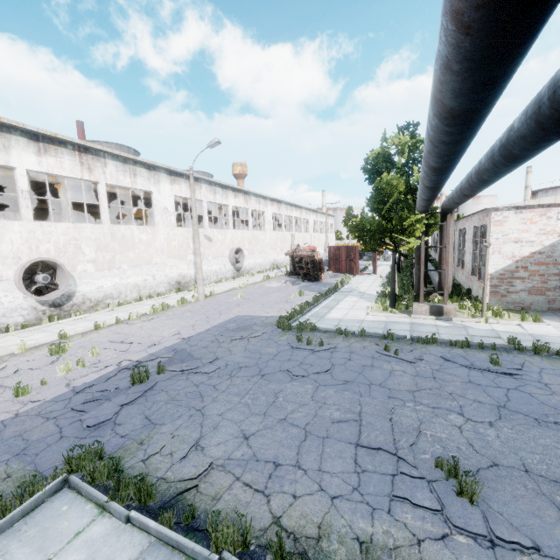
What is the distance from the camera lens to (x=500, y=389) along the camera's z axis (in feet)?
22.3

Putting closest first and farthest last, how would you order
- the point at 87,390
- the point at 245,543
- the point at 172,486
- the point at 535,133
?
1. the point at 535,133
2. the point at 245,543
3. the point at 172,486
4. the point at 87,390

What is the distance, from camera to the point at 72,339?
12.1 meters

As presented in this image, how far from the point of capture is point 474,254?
17.9 m

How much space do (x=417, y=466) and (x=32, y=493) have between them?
605 cm

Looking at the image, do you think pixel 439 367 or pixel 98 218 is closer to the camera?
pixel 439 367

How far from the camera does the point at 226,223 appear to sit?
59875 mm

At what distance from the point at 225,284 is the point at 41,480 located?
22.9 metres

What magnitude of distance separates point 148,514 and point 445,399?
6.28 m

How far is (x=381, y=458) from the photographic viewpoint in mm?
4848

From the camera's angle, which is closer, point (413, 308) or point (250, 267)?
point (413, 308)

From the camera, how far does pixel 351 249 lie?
29.9 m

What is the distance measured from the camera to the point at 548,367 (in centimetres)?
784

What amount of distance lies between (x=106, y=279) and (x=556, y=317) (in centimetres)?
2404

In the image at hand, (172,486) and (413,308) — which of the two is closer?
(172,486)

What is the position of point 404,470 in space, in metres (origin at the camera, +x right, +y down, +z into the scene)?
(2.01, 3.07, 4.52)

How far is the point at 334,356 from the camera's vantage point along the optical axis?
361 inches

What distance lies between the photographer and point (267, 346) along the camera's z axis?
405 inches

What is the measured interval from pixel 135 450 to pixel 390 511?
4.50 meters

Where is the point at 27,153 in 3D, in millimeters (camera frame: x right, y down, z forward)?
(-12798, -6410, 14195)

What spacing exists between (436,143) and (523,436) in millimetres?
5577

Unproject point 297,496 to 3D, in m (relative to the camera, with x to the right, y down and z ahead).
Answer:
(0.25, 3.24, 4.18)

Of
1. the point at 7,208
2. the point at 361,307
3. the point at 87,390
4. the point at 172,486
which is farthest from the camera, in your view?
the point at 7,208
